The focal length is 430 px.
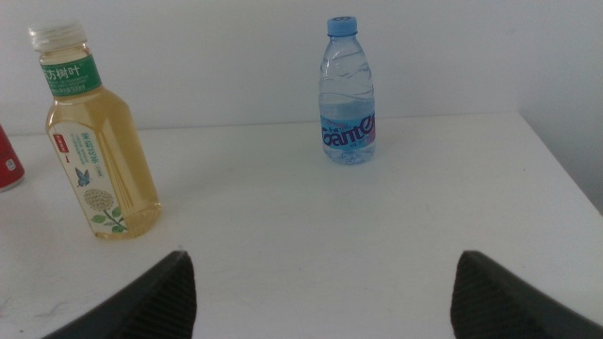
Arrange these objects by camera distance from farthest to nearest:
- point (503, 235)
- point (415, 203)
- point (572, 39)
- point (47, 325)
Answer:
1. point (572, 39)
2. point (415, 203)
3. point (503, 235)
4. point (47, 325)

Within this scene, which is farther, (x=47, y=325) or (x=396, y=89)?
(x=396, y=89)

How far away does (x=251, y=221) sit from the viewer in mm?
430

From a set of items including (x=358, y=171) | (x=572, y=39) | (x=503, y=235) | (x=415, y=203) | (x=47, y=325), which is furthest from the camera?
(x=572, y=39)

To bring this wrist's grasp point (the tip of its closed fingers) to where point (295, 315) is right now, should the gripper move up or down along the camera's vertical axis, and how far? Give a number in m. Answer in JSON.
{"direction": "down", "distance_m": 0.080}

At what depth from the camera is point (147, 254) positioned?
0.401 m

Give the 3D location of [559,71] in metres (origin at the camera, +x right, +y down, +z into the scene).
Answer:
(0.343, -0.130, 0.569)

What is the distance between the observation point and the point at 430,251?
370mm

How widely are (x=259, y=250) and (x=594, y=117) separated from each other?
51.2cm

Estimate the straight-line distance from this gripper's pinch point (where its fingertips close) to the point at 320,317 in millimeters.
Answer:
216

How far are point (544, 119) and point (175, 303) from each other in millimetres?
636

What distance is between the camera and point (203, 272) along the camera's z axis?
37.2 cm

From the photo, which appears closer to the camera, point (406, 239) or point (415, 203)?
point (406, 239)

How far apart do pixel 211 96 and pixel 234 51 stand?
81 millimetres

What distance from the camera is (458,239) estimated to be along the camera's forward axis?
1.250 feet

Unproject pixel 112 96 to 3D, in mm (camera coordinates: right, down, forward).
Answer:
(-167, -64, 380)

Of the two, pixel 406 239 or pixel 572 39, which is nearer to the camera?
pixel 406 239

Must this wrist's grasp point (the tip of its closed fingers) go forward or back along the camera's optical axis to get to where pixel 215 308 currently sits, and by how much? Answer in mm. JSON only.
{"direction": "forward", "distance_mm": 218}

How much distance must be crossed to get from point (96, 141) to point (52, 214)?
0.161 m

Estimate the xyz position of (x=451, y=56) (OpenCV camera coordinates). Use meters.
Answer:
(0.203, -0.152, 0.577)

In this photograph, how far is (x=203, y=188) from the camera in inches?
19.47

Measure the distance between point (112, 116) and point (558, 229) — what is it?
40.5 centimetres

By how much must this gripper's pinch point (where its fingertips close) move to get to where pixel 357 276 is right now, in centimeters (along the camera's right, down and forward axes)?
(4.0, 5.7, 23.3)

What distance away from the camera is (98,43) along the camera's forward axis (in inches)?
24.48

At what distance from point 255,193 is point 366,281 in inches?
7.01

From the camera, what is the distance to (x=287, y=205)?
45.0 cm

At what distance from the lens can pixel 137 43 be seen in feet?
2.021
